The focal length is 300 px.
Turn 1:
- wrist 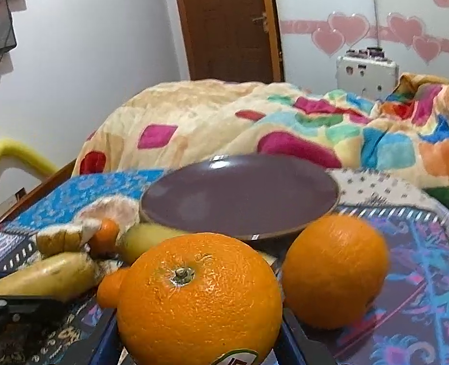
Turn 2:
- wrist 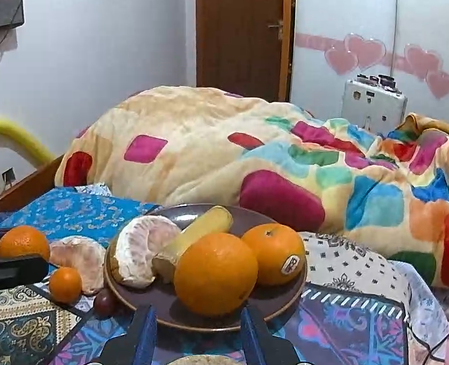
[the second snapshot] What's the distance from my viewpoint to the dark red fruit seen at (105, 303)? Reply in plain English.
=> Somewhere near 22.2 centimeters.
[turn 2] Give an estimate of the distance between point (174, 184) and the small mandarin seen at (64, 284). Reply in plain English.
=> They're about 36.5 centimeters apart.
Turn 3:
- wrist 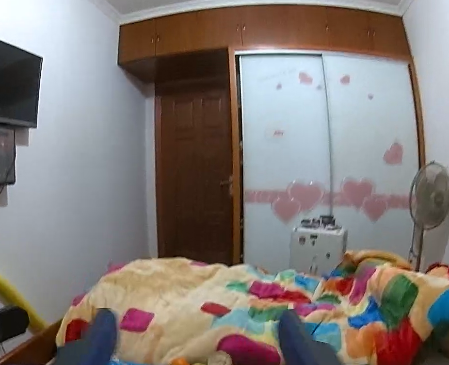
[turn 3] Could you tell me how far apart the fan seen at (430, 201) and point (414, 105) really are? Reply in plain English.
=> I get 93.9 centimeters.
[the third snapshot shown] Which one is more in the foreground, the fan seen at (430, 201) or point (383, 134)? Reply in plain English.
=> I'd say the fan seen at (430, 201).
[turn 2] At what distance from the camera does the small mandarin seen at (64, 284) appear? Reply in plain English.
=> It's 22.6 centimeters away.
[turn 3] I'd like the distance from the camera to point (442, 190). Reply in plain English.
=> 153.3 centimeters, roughly.
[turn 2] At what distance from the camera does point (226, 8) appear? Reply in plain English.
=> Close to 241.4 centimeters.
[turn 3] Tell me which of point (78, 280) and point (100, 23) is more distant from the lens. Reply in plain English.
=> Looks like point (100, 23).
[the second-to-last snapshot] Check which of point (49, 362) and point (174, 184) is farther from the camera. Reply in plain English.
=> Point (174, 184) is deeper.
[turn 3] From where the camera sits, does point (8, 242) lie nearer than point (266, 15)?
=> yes
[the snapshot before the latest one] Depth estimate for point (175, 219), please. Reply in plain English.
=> I'd estimate 34.6 centimeters.
